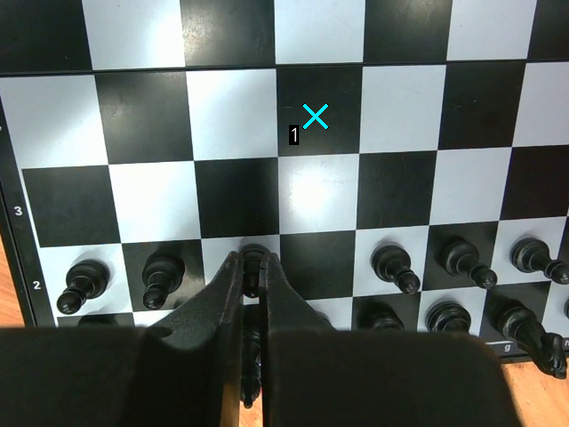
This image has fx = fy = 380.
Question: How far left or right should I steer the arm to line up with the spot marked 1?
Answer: 0.022m to the right

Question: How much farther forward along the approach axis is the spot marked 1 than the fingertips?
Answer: 0.036m

